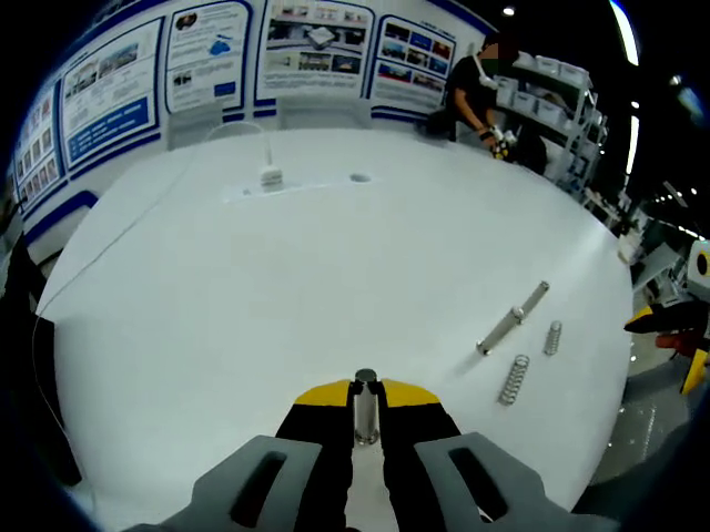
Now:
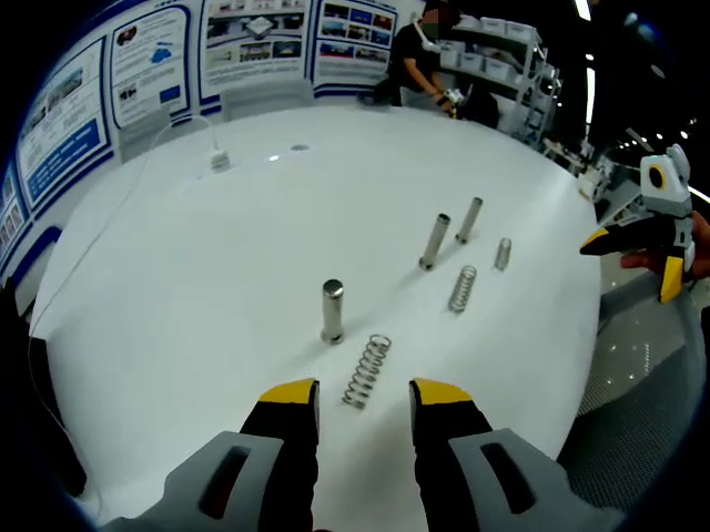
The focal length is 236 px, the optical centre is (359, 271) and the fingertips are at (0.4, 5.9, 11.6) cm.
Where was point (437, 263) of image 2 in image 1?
[493, 346]
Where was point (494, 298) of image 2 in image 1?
[538, 387]
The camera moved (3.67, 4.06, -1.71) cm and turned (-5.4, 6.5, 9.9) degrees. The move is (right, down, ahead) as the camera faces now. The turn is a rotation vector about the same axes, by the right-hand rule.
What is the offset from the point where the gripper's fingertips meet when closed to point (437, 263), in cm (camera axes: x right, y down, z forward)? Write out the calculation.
Same point in image 1: (493, 346)
Lens distortion: too large to triangulate
Depth by eye ≈ 23.2 cm
Right of the camera ≈ 8.0 cm
Down from the camera ≈ -0.8 cm
From the fingertips = (right, down, depth) - fingertips = (8.0, -0.8, 23.2) - (0.4, 5.9, 11.6) = (7.6, -6.7, 11.6) cm
Between the fingers? no
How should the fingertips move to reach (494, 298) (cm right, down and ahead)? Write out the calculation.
Same point in image 1: (538, 387)
Lens distortion: too large to triangulate
Depth by eye ≈ 20.7 cm
Right of the camera ≈ 13.4 cm
Down from the camera ≈ 2.7 cm
From the fingertips = (right, down, depth) - fingertips = (13.4, 2.7, 20.7) - (0.4, 5.9, 11.6) = (13.0, -3.2, 9.1) cm
Between the fingers? no
